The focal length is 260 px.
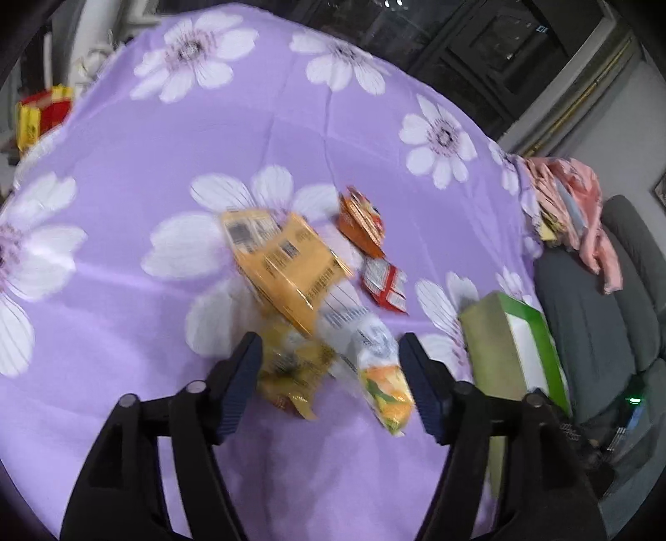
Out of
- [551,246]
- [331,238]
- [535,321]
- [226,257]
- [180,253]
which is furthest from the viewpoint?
[551,246]

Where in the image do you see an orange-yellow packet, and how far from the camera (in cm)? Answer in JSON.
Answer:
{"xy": [283, 262], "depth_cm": 18.2}

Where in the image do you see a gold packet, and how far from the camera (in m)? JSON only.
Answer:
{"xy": [291, 371], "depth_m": 0.145}

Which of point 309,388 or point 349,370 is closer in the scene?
point 309,388

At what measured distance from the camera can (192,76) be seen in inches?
12.15

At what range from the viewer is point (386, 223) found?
14.73 inches

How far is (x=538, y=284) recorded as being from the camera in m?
0.706

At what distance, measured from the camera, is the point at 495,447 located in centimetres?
19.7

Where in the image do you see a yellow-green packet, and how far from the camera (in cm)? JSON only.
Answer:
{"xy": [387, 393], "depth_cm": 18.9}

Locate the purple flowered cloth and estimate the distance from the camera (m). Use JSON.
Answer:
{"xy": [125, 312], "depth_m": 0.140}

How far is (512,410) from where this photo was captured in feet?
0.200

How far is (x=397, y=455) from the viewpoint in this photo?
17.5cm

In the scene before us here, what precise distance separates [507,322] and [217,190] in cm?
37.3

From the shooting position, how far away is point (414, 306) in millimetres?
297

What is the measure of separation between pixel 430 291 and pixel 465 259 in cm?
17.7

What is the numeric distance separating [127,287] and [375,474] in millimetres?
248

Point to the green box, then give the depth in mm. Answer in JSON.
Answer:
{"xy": [512, 346], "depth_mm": 237}

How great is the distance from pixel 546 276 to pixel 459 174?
539 millimetres

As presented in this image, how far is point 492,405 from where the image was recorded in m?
0.064

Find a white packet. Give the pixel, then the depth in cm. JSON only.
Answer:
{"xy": [358, 329], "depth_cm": 18.9}

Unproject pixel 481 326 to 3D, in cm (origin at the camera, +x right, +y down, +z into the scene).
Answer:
(19.4, 7.3, 28.9)

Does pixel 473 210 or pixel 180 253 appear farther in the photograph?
pixel 473 210

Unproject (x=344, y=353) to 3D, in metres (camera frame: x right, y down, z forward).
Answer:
(0.008, 0.061, 0.180)
